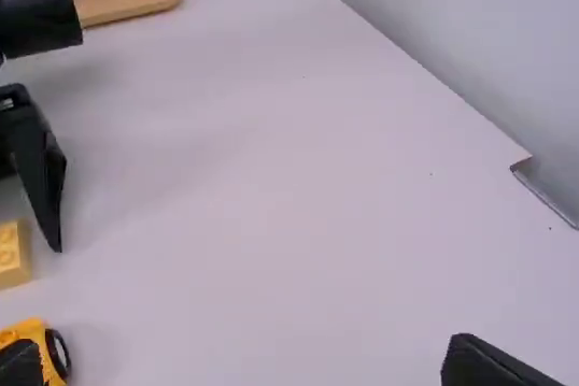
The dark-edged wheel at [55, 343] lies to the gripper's left.
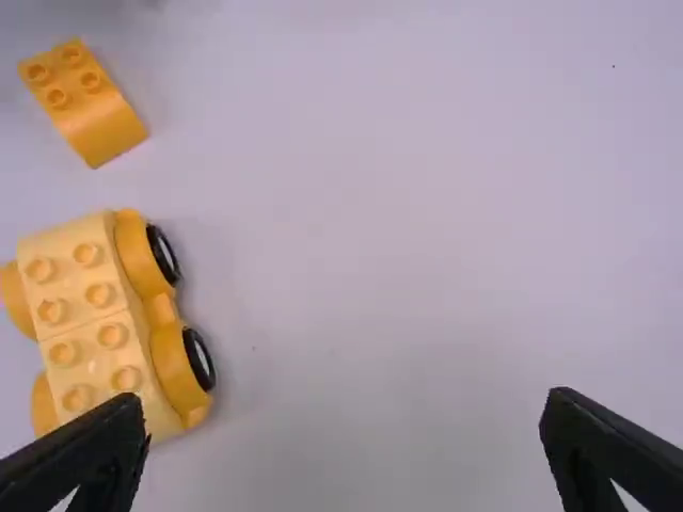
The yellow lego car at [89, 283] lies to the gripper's left.
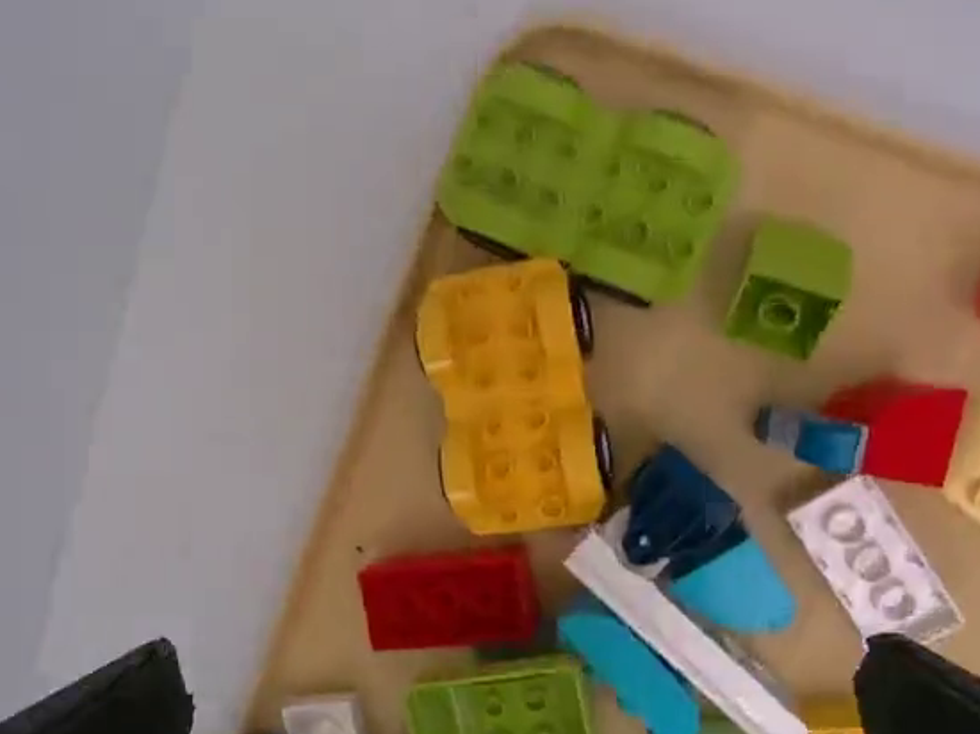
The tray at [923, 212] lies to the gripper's right.
